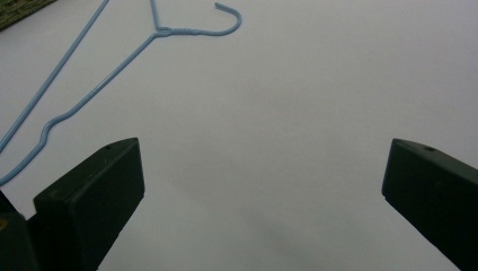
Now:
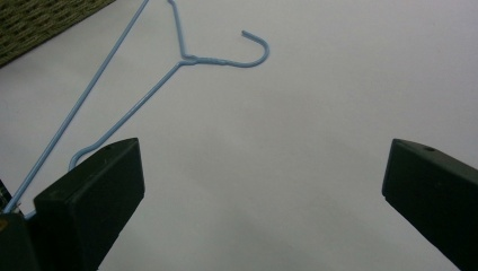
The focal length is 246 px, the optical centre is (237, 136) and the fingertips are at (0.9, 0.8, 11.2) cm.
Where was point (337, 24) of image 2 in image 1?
out of view
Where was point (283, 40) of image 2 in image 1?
[256, 9]
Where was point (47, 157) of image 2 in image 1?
[19, 128]
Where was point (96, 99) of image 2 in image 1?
[69, 73]
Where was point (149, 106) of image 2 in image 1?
[122, 76]
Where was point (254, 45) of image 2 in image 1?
[227, 15]
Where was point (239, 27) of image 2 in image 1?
[213, 1]
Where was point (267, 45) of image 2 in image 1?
[240, 14]
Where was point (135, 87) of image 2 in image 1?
[109, 60]
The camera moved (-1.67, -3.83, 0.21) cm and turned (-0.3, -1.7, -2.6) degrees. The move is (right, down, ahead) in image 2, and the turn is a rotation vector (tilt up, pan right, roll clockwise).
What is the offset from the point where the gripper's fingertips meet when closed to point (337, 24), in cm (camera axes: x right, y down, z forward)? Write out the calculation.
Same point in image 1: out of view, so can't triangulate
Depth ≈ 29.0 cm
Right of the camera = (x − centre x) × depth ÷ focal length = (337 − 237) × 29.0 ÷ 246 = 11.8 cm
Down from the camera = (y − centre y) × depth ÷ focal length = (24 − 136) × 29.0 ÷ 246 = -13.2 cm
From the fingertips = (right, down, depth) − fingertips = (11.8, -13.2, 29.0) − (0.9, 0.8, 11.2) = (10.9, -14.0, 17.8) cm
If I closed now, would that point be between the fingertips? no
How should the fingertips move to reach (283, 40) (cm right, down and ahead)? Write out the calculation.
Same point in image 1: (256, 9)
Lens distortion: small
Without the rotation = (256, 9) rotated by (0.3, 1.7, 2.6) degrees = (269, 8)
Disparity in y = 8 − 40 = -32 px
Pixels from centre = 8 − 136 = -128 px
Depth = (focal length × move down − pixels from centre × move ahead) ÷ disparity = (246 × (-3.83) − (-128) × 0.21) ÷ (-32) = (-942.18 − (-26.88)) ÷ (-32) = -915.3 ÷ (-32) = 28.6 cm
Right of the camera = (x − centre x) × depth ÷ focal length = (283 − 237) × 28.6 ÷ 246 = 5.3 cm
Down from the camera = (y − centre y) × depth ÷ focal length = (40 − 136) × 28.6 ÷ 246 = -11.2 cm
From the fingertips = (right, down, depth) − fingertips = (5.3, -11.2, 28.6) − (0.9, 0.8, 11.2) = (4.4, -12.0, 17.4) cm
If I closed now, would that point be between the fingertips? no
